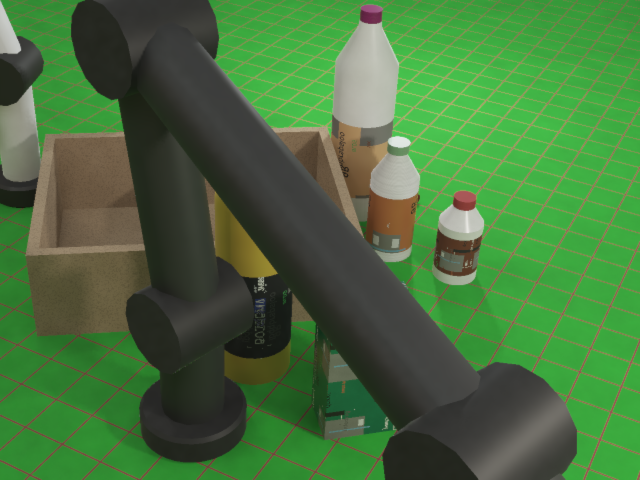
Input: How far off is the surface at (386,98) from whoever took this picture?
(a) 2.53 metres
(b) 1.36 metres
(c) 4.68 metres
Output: b
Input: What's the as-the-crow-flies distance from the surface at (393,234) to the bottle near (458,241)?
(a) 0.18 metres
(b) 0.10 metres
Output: b
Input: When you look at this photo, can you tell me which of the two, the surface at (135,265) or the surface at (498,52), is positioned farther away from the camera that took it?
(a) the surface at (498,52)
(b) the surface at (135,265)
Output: a
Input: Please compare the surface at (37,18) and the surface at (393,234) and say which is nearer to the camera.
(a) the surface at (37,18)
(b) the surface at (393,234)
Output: b
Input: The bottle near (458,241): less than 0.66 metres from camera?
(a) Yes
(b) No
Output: b
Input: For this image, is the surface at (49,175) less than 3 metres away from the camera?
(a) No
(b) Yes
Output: b
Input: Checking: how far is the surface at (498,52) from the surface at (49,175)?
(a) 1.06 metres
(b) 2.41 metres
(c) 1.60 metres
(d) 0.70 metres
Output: a
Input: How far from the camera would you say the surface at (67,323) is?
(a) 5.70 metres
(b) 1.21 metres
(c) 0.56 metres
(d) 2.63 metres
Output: b
